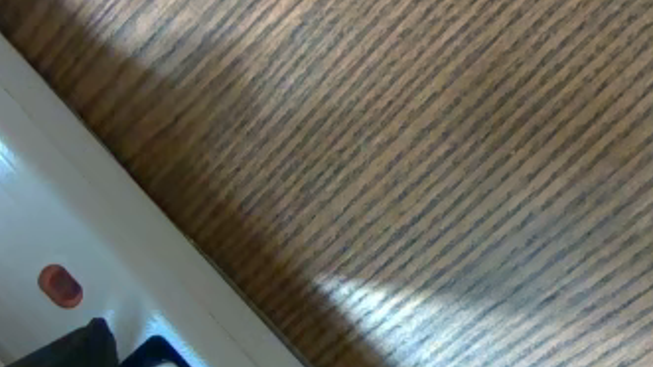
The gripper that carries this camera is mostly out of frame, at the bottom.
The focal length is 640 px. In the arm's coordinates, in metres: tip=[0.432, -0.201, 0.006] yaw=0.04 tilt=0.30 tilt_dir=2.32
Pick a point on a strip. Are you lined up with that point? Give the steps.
Strip: pixel (16, 200)
Where the gripper would land: (441, 311)
Gap right in the picture ≈ -0.064 m
Gap up in the picture ≈ 0.022 m
Picture right, in the arm's axes = (cos(yaw), sin(yaw)) = (cos(0.04), sin(0.04)) = (0.999, 0.040)
Picture up, in the arm's axes = (-sin(yaw), cos(yaw)) = (-0.040, 0.999)
Move = gap right × picture right + gap up × picture up = -0.064 × (0.999, 0.040) + 0.022 × (-0.040, 0.999) = (-0.065, 0.019) m
New position = tip + move = (0.432, -0.201) + (-0.065, 0.019) = (0.367, -0.182) m
Length of the move = √((-0.065)² + 0.019²) = 0.068 m
Lined up (within 0.02 m)? 0.068 ≥ 0.02, so no
